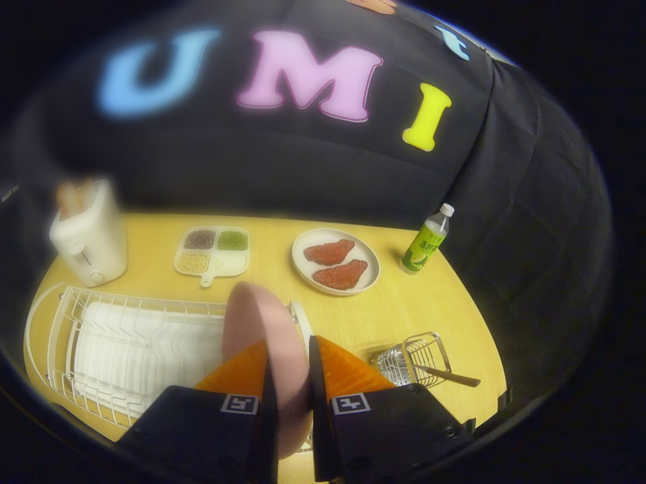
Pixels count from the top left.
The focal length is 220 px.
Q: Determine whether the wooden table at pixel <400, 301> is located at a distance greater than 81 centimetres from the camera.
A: No
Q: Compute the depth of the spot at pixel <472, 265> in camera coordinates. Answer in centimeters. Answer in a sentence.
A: It's 80.1 centimetres away.
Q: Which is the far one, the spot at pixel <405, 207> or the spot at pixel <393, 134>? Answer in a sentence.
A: That would be the spot at pixel <405, 207>.
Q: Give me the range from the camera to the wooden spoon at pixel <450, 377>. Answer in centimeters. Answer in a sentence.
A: It's about 20.9 centimetres away.
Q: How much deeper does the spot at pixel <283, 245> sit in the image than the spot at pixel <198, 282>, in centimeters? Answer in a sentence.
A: That's about 15.0 centimetres.
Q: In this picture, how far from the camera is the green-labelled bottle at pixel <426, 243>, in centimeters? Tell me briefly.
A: 46.2 centimetres.
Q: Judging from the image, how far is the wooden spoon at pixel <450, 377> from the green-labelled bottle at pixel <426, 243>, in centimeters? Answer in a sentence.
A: It's about 33.1 centimetres.
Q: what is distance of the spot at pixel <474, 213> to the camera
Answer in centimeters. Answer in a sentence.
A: Its depth is about 77.5 centimetres.
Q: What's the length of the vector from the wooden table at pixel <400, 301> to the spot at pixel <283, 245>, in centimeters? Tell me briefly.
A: Around 30.1 centimetres, point to point.
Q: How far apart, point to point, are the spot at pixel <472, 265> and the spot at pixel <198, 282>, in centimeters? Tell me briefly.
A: Around 99.7 centimetres, point to point.
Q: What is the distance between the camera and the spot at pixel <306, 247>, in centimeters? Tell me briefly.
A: Looks like 49.5 centimetres.
